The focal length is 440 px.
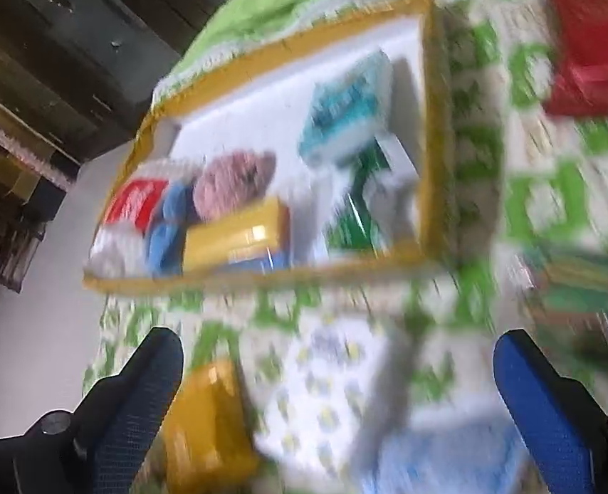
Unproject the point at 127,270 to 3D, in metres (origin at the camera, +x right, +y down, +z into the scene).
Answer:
(-0.141, 0.021, 0.328)

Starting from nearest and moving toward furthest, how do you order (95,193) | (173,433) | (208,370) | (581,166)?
(581,166)
(173,433)
(208,370)
(95,193)

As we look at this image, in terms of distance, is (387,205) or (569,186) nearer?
(569,186)

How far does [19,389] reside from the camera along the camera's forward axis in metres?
1.76

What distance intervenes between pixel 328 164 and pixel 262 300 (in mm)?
89

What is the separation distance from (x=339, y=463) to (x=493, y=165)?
0.523 ft

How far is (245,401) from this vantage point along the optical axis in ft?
0.77

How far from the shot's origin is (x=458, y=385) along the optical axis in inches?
6.78

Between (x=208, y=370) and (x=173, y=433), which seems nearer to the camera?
(x=173, y=433)

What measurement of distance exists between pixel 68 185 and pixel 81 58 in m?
1.07

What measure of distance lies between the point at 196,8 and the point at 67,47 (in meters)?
0.75

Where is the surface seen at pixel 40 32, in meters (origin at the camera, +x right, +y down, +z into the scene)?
(-1.157, -0.882, 1.462)

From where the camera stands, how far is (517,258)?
176 millimetres

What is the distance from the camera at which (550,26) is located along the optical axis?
0.633 feet

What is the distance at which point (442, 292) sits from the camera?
0.640 feet

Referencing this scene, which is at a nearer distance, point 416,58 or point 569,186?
point 569,186

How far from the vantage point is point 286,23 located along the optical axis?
332 mm

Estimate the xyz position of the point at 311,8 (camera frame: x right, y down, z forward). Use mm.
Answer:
(3, -187, 309)

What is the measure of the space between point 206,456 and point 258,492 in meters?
0.03

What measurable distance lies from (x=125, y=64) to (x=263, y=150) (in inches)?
61.09

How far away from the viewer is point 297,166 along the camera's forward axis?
0.29m

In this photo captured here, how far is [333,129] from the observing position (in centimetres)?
24.7

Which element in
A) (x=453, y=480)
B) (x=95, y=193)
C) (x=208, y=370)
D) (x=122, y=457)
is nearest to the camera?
(x=122, y=457)
